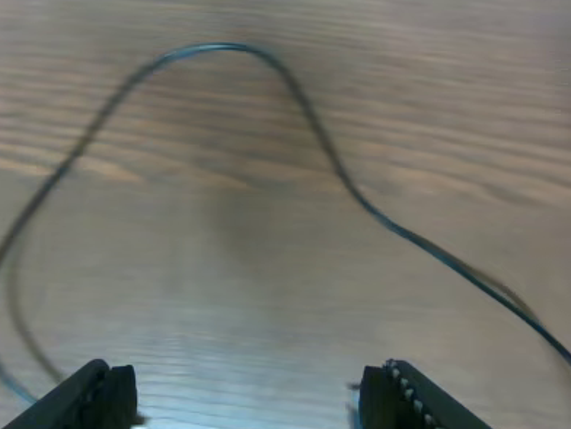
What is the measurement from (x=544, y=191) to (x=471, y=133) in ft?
0.216

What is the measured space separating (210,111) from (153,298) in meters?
0.138

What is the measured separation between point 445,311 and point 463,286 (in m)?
0.022

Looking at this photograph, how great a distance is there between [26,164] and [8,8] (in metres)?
0.128

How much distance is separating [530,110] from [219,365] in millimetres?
293

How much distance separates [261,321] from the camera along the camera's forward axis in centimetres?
31.3

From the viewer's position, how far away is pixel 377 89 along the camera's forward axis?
0.358 metres

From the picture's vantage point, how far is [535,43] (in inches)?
14.94

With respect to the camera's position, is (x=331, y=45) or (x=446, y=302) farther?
(x=331, y=45)

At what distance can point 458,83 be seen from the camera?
0.365m

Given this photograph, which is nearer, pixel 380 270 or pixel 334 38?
pixel 380 270

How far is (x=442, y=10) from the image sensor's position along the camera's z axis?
378mm

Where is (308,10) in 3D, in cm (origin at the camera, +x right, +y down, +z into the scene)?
(1.7, -15.6, 36.7)

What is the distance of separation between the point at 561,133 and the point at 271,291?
24.5 centimetres

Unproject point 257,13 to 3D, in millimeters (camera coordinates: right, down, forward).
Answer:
(-22, -153, 363)

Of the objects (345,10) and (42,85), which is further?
(345,10)

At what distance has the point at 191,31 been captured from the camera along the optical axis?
35.4 centimetres

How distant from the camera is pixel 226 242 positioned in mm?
322

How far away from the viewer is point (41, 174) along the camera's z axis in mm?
319

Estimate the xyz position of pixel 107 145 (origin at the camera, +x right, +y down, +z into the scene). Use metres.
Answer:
(-0.127, -0.049, 0.328)

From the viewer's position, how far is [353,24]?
36.8 centimetres
